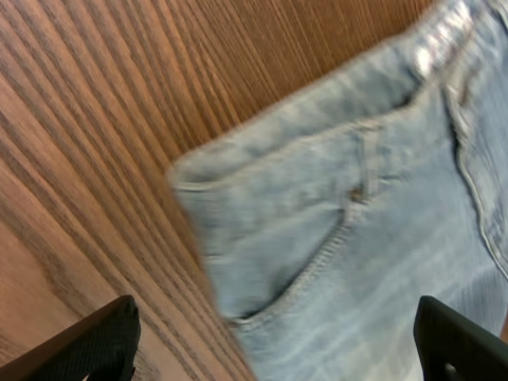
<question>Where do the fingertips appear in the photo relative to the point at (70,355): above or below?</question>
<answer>Above</answer>
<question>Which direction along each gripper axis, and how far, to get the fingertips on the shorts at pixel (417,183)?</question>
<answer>Right by 10.0 centimeters / down by 3.2 centimeters / forward by 15.6 centimeters</answer>
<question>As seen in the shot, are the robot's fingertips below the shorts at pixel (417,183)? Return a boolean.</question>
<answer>True</answer>
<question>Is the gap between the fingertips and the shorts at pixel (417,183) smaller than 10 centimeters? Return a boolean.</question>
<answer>False</answer>
